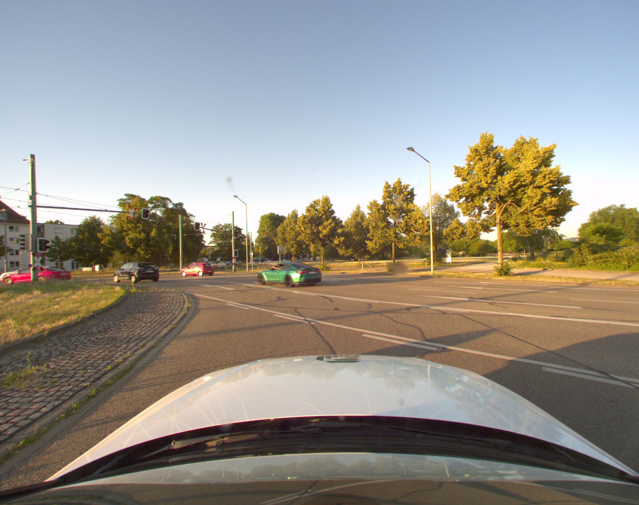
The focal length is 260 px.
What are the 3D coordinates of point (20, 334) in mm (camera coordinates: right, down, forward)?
(-5535, 1499, 5257)

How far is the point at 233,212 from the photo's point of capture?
38818 millimetres

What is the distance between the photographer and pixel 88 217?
49.4 metres

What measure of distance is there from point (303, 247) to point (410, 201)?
74.7 feet

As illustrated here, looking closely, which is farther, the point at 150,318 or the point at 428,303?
the point at 428,303

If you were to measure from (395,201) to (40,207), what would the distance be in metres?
27.3

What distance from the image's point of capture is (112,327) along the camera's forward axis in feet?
19.4

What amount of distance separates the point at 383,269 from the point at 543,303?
2314 centimetres

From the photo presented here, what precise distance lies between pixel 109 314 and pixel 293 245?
124ft

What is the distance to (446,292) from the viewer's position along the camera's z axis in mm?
11295

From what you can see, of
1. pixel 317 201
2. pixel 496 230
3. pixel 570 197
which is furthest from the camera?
pixel 317 201

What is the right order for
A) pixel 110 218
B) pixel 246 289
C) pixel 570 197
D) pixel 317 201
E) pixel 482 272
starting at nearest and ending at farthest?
1. pixel 246 289
2. pixel 570 197
3. pixel 482 272
4. pixel 317 201
5. pixel 110 218

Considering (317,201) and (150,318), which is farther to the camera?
(317,201)

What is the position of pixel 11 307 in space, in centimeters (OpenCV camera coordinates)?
(-955, 169, 883)

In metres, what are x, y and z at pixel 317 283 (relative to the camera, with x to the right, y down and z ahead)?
(-0.03, 1.68, 14.57)

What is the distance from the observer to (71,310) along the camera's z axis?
25.3 feet

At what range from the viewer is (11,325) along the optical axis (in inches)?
240

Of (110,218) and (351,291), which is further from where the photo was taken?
(110,218)

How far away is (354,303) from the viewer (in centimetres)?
881

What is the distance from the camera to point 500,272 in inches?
715

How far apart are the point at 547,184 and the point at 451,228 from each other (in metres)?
6.63

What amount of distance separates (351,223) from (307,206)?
26.4 ft

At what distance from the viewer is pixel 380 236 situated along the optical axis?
26.4m
